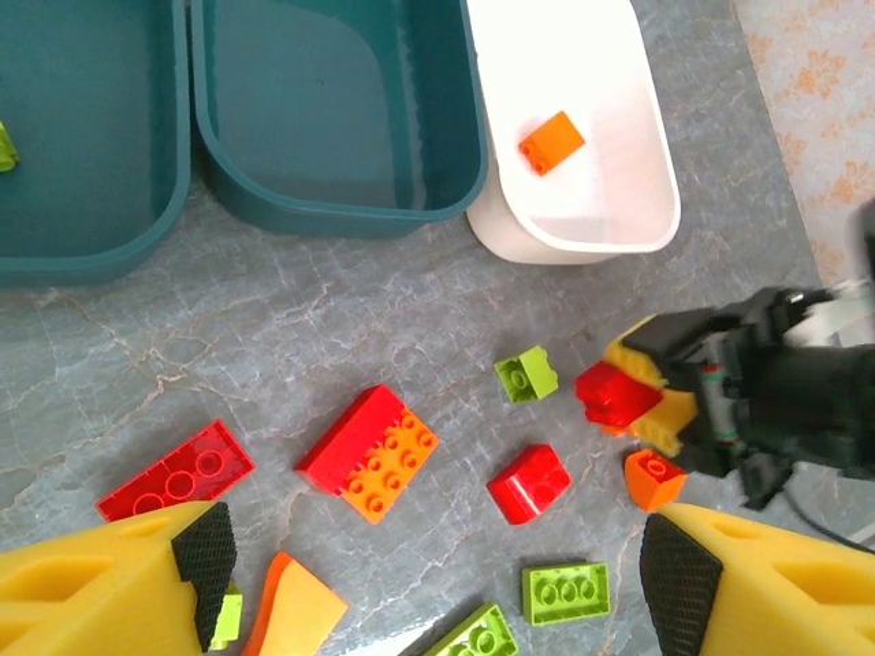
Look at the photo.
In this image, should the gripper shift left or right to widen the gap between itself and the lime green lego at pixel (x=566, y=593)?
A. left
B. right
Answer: A
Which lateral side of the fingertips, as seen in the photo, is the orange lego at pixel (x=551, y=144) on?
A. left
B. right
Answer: B
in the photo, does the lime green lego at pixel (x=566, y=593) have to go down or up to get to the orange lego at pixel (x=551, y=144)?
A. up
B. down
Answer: A
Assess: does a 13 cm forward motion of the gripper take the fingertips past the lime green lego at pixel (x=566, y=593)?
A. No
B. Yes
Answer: A
